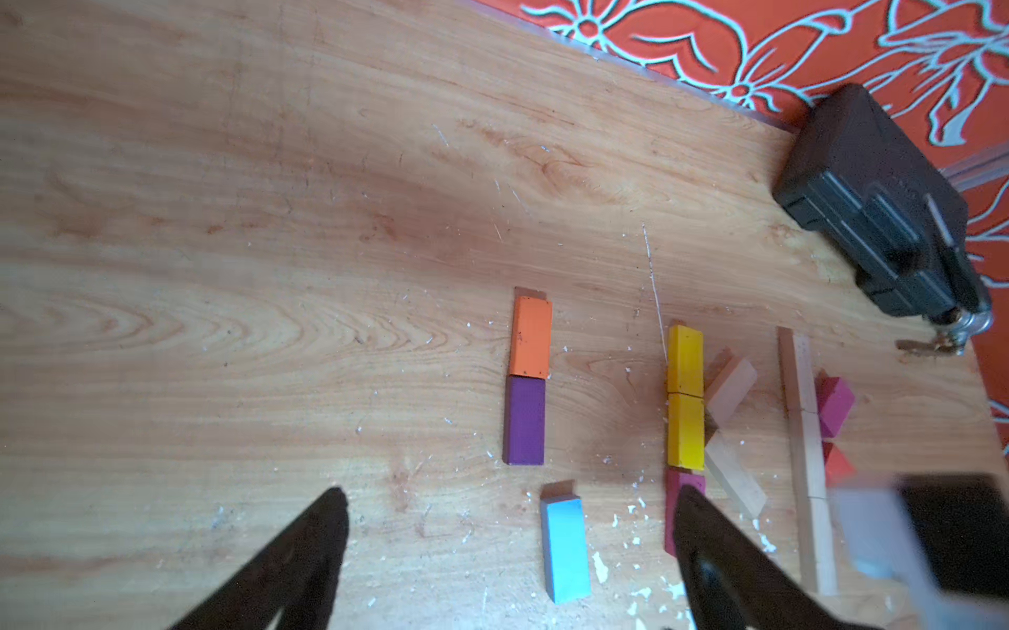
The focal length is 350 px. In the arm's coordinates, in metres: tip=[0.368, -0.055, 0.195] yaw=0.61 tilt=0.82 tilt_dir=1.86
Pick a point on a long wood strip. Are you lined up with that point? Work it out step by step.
Long wood strip: at (806, 435)
Going straight down, the gripper lands at: (432, 451)
Gap right in the image ≈ 0.368 m
Gap up in the image ≈ 0.005 m
Image right, in the arm's axes = (cos(yaw), sin(yaw)) = (cos(0.61), sin(0.61)) = (0.820, 0.573)
Image up, in the arm's axes = (-sin(yaw), cos(yaw)) = (-0.573, 0.820)
Move = gap right × image right + gap up × image up = 0.368 × (0.820, 0.573) + 0.005 × (-0.573, 0.820) = (0.299, 0.215) m
Target = tip + move = (0.368, -0.055) + (0.299, 0.215) = (0.667, 0.160) m
Length of the move = √(0.299² + 0.215²) = 0.368 m
Lined up (within 0.02 m)? 0.368 ≥ 0.02, so no
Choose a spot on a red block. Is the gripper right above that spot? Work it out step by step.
Red block: at (835, 464)
Going straight down, the gripper lands at: (432, 451)
Gap right in the image ≈ 0.403 m
Gap up in the image ≈ -0.022 m
Image right, in the arm's axes = (cos(yaw), sin(yaw)) = (cos(0.61), sin(0.61)) = (0.820, 0.573)
Image up, in the arm's axes = (-sin(yaw), cos(yaw)) = (-0.573, 0.820)
Move = gap right × image right + gap up × image up = 0.403 × (0.820, 0.573) + (-0.022) × (-0.573, 0.820) = (0.343, 0.213) m
Target = tip + move = (0.368, -0.055) + (0.343, 0.213) = (0.711, 0.158) m
Length of the move = √(0.343² + 0.213²) = 0.404 m
Lined up (within 0.02 m)? 0.404 ≥ 0.02, so no
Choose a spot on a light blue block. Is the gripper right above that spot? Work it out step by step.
Light blue block: at (565, 546)
Going straight down, the gripper lands at: (432, 451)
Gap right in the image ≈ 0.096 m
Gap up in the image ≈ -0.061 m
Image right, in the arm's axes = (cos(yaw), sin(yaw)) = (cos(0.61), sin(0.61)) = (0.820, 0.573)
Image up, in the arm's axes = (-sin(yaw), cos(yaw)) = (-0.573, 0.820)
Move = gap right × image right + gap up × image up = 0.096 × (0.820, 0.573) + (-0.061) × (-0.573, 0.820) = (0.114, 0.005) m
Target = tip + move = (0.368, -0.055) + (0.114, 0.005) = (0.482, -0.050) m
Length of the move = √(0.114² + 0.005²) = 0.114 m
Lined up (within 0.02 m)? 0.114 ≥ 0.02, so no
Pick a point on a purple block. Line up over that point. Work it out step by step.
Purple block: at (525, 419)
Going straight down, the gripper lands at: (432, 451)
Gap right in the image ≈ 0.067 m
Gap up in the image ≈ 0.020 m
Image right, in the arm's axes = (cos(yaw), sin(yaw)) = (cos(0.61), sin(0.61)) = (0.820, 0.573)
Image up, in the arm's axes = (-sin(yaw), cos(yaw)) = (-0.573, 0.820)
Move = gap right × image right + gap up × image up = 0.067 × (0.820, 0.573) + 0.020 × (-0.573, 0.820) = (0.043, 0.055) m
Target = tip + move = (0.368, -0.055) + (0.043, 0.055) = (0.411, 0.000) m
Length of the move = √(0.043² + 0.055²) = 0.070 m
Lined up already (within 0.02 m)? 0.070 ≥ 0.02, so no
